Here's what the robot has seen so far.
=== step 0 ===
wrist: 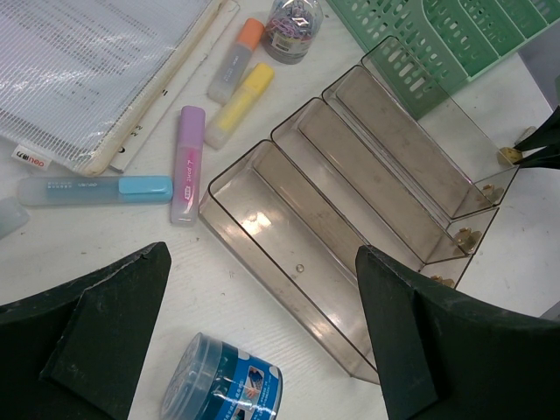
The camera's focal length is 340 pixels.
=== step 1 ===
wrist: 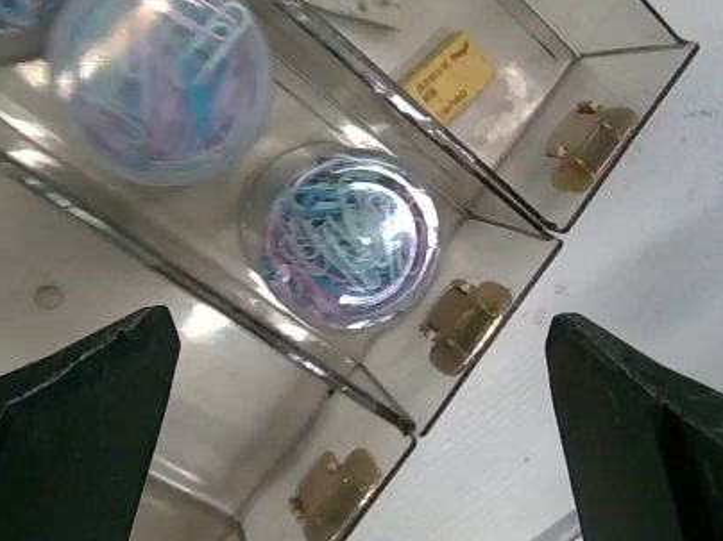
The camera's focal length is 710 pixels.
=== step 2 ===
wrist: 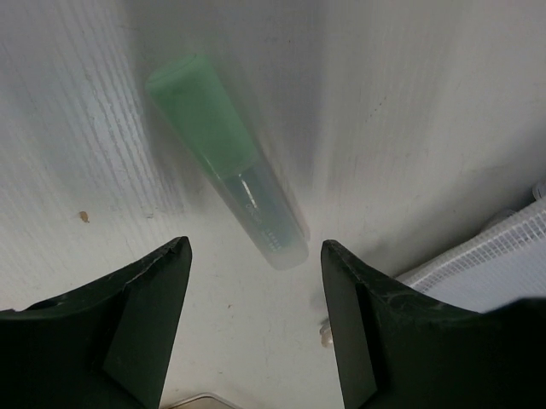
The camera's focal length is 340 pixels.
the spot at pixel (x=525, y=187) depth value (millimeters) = 187
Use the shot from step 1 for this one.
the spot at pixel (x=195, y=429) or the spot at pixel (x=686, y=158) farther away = spot at pixel (x=686, y=158)
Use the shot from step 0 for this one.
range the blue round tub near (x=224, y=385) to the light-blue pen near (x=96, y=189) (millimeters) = 189
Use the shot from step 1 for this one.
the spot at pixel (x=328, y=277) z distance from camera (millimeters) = 219
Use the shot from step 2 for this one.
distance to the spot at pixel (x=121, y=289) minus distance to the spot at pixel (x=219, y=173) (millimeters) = -51
